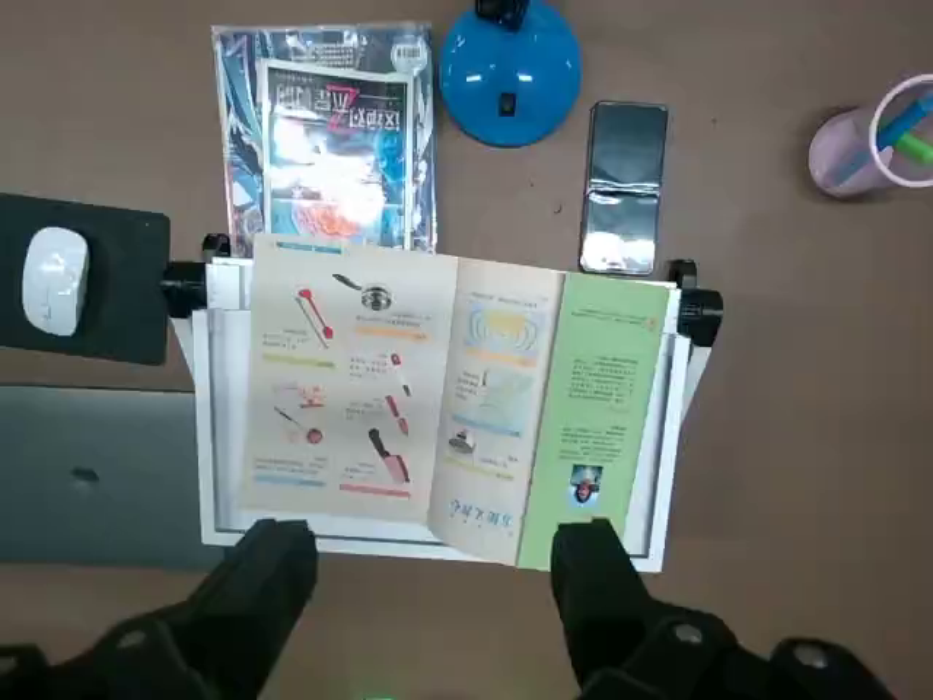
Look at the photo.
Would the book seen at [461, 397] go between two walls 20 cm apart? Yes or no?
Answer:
no
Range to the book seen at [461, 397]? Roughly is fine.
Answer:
Around 0.46 m.
